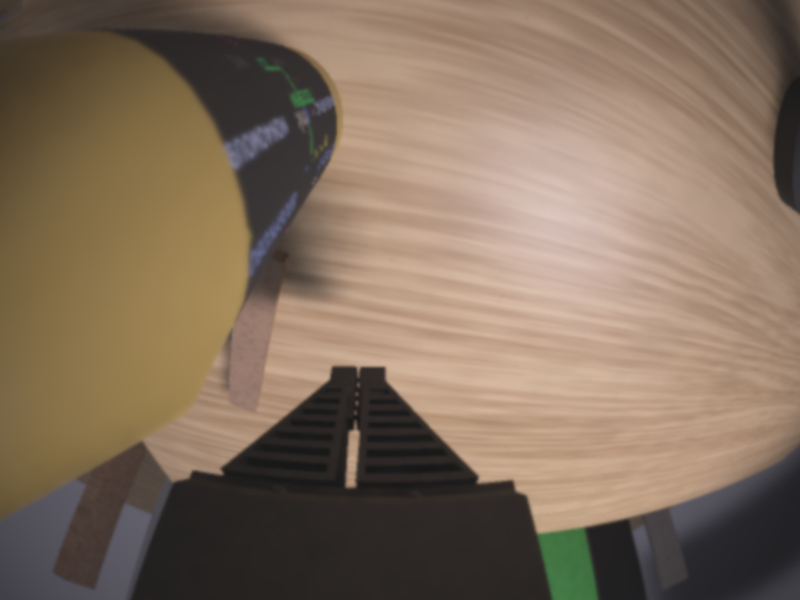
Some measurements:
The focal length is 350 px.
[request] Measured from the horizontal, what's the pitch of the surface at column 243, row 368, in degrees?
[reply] ~0 degrees.
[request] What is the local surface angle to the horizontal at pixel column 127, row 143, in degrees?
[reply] ~89 degrees.
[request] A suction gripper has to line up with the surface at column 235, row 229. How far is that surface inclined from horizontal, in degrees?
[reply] ~90 degrees.
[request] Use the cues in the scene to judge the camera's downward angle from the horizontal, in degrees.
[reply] ~53 degrees.
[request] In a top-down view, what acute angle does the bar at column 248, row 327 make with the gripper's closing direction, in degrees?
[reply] ~69 degrees.
